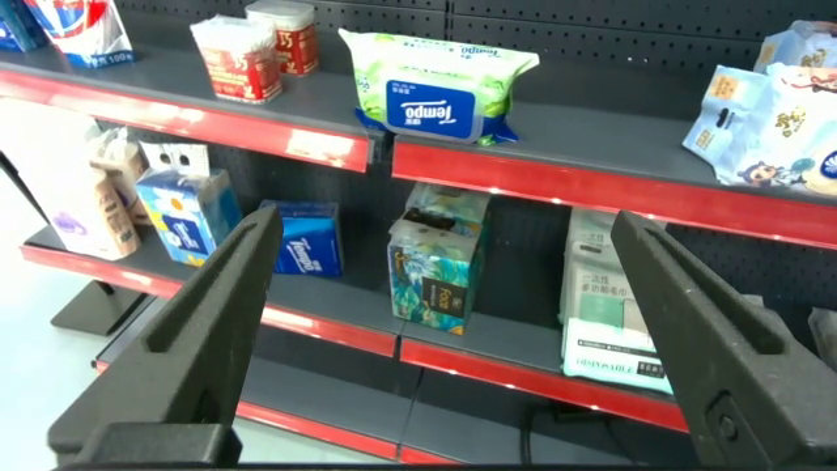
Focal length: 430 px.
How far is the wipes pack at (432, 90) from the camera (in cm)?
43.0
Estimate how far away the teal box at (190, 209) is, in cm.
82.0
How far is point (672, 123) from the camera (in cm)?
52.5
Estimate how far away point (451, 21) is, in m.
0.668
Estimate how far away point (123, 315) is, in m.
1.411
